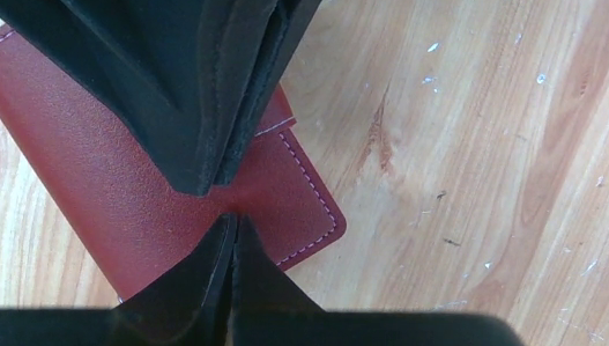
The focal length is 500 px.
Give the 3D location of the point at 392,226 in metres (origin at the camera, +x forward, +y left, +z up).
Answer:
(0.182, -0.031, -0.019)

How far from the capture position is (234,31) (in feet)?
0.232

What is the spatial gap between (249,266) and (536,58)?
132mm

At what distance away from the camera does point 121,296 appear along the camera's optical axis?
6.07 inches

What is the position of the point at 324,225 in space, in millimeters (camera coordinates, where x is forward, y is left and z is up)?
(154, -6, -16)

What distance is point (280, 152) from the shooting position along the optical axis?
0.147 metres

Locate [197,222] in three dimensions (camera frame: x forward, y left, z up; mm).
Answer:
(147, 32, -15)

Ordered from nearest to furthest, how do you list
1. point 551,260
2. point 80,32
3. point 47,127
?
point 80,32 → point 47,127 → point 551,260

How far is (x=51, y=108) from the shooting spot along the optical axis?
13.4 centimetres

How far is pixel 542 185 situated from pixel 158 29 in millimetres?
153

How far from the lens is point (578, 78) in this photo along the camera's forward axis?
0.593 ft

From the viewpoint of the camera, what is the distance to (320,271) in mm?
182

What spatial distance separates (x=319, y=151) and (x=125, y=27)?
9.3 centimetres

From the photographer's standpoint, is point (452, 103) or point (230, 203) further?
point (452, 103)

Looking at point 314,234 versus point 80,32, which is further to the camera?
point 314,234

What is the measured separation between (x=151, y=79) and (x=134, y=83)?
0.035ft

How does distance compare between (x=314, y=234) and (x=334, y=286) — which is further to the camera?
(x=334, y=286)

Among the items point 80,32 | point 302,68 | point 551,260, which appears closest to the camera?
point 80,32

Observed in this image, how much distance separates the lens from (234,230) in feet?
0.418

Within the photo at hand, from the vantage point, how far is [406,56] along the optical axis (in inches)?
6.68

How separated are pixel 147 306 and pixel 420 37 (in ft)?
0.423

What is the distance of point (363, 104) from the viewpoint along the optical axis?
6.73 inches

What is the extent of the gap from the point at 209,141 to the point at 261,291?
0.113ft
